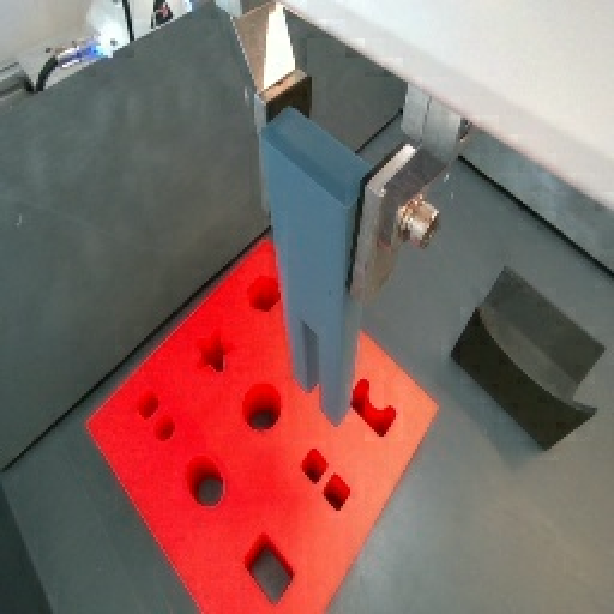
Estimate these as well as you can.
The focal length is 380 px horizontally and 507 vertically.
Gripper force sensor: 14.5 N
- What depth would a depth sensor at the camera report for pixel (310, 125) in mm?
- 125mm
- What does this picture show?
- It shows a robot gripper holding a two-pronged blue-grey block over a red board with shaped holes.
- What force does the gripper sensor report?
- 14.5 N
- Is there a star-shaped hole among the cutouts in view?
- Yes, there is.
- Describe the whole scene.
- A metal gripper holds a long blue-grey block with two prongs at its lower end above a red board with holes of various shapes. A dark block with a curved recess lies on the grey surface to the right. A dark grey panel stands on the left, with some equipment and a cable behind it.
